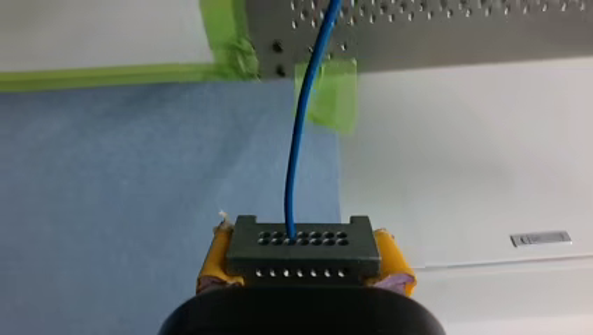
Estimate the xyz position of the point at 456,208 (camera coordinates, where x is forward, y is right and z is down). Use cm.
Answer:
(90.4, 33.9, 6.3)

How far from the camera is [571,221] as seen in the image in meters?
0.875

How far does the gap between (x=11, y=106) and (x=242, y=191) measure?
32.8 cm

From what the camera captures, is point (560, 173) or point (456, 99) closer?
point (456, 99)

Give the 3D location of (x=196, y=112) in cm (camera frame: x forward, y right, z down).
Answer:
(60.5, -14.6, -9.6)

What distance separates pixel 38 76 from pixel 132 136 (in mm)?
143

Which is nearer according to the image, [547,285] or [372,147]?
[372,147]

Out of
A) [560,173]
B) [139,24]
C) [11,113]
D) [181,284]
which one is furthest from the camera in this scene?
[560,173]

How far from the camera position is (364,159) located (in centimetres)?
82.1

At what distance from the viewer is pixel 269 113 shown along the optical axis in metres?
0.627

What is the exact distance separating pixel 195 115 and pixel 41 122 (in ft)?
0.648

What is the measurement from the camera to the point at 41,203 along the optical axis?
60.3 cm

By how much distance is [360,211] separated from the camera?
0.884 meters

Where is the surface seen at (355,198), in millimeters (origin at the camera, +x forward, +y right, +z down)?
(887, 122, 42)

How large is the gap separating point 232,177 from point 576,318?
0.929m

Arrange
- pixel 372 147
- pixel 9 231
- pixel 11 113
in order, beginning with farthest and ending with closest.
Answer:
pixel 372 147
pixel 9 231
pixel 11 113

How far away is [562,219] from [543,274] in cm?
12.4

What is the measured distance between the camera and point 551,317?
3.370 feet

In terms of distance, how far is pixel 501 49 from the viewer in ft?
1.559

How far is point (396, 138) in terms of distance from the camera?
791mm

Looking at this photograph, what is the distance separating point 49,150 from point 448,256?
28.28 inches

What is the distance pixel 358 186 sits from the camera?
2.833 feet
